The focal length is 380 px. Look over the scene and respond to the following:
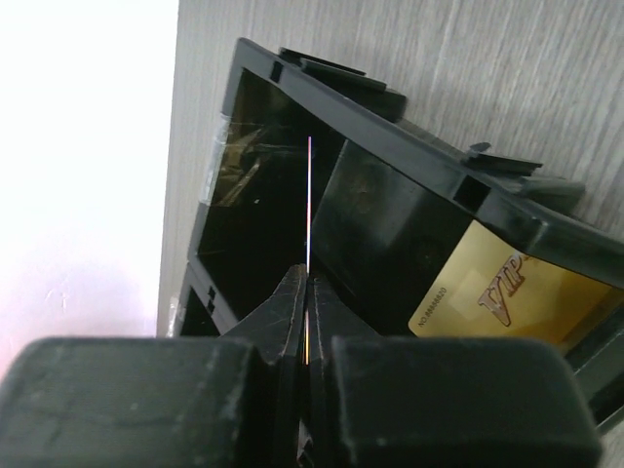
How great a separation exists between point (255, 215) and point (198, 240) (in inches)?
1.31

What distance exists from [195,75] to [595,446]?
15.94 inches

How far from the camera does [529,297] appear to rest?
14.7cm

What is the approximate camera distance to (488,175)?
9.1 cm

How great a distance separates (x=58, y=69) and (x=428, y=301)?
1.355 ft

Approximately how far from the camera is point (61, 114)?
1.279 ft

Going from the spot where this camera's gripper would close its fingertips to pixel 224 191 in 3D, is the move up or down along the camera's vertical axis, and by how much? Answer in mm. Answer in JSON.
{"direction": "up", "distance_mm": 39}

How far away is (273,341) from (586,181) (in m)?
0.13

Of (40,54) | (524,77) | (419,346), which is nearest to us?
(419,346)

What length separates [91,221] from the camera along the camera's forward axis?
44.5 centimetres

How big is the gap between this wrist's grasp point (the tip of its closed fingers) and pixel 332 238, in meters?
0.09

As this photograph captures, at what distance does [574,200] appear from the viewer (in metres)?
0.13

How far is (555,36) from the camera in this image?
0.14 metres

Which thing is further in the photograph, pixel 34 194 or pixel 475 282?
pixel 34 194

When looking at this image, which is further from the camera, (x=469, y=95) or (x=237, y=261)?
(x=237, y=261)

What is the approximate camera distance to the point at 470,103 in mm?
167

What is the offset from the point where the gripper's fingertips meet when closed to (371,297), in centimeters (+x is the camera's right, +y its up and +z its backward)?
(3.5, -1.8, -6.3)

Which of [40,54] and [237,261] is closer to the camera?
[237,261]

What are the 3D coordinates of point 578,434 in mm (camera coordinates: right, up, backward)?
(21, -16, -30)

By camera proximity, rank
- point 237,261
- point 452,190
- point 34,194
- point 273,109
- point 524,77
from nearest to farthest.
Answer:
point 452,190 → point 524,77 → point 273,109 → point 237,261 → point 34,194

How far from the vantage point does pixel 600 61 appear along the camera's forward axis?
0.434 ft

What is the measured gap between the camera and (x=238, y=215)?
0.20 m

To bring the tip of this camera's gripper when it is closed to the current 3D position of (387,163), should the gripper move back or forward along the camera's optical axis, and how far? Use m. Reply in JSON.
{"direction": "back", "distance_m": 0.044}

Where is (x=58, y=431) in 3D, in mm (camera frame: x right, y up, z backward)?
(-20, -16, -30)

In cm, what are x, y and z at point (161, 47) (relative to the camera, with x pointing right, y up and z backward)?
(-17.0, 20.8, -42.3)

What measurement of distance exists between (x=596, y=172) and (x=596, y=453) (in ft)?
0.45

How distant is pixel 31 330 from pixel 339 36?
18.79 inches
